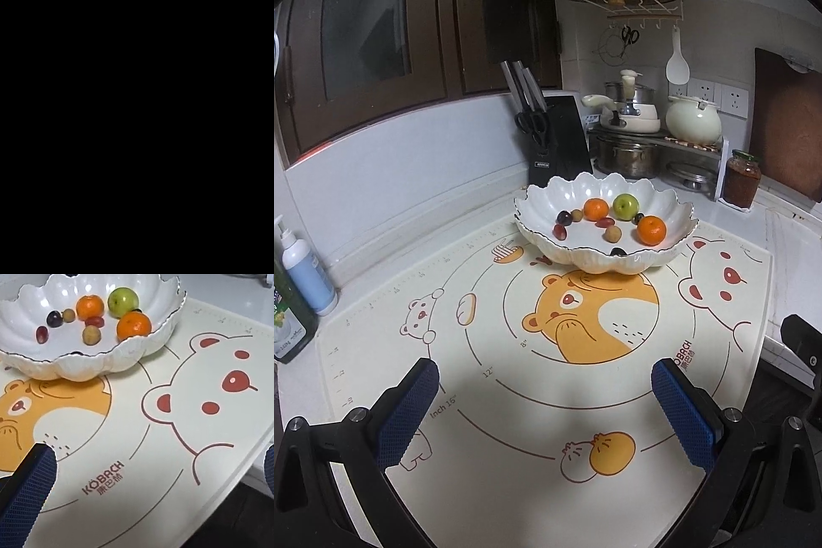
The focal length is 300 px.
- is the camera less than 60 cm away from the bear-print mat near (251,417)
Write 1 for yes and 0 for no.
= 1
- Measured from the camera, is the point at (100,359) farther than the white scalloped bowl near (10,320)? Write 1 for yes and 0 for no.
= 0
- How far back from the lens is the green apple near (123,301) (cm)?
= 42.7
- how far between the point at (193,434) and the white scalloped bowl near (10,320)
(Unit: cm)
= 32.3
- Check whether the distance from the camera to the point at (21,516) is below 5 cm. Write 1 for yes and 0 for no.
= 0
